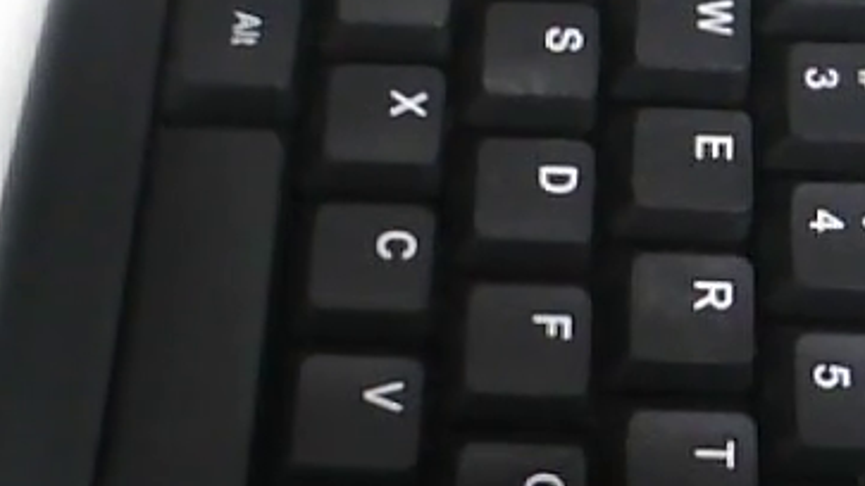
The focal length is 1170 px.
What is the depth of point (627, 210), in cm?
14.1
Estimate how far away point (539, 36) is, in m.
0.147
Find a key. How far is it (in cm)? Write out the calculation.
Pixel: (234, 41)
Edges: (171, 37), (297, 48)
Apparent size = sqrt((297 - 171)^2 + (48 - 37)^2) = 126 px
Physical size ≈ 1.7 cm
Distance = focal length * physical size / apparent size = 1170 * 1.7 / 126 = 15.8 cm
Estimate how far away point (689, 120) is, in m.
0.143
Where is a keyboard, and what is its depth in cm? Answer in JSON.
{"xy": [663, 177], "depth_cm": 14.1}
